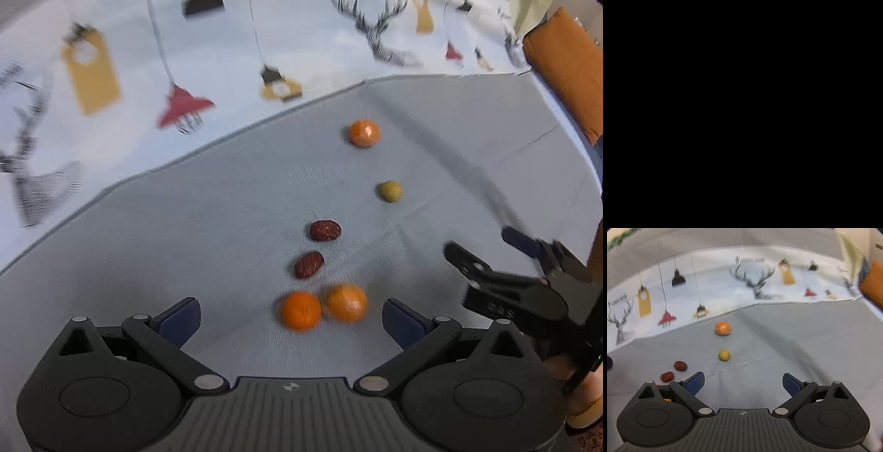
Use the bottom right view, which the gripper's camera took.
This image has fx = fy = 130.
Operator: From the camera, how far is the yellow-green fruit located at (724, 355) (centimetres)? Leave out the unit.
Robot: 27.9
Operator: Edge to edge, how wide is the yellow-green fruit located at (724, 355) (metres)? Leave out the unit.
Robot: 0.028
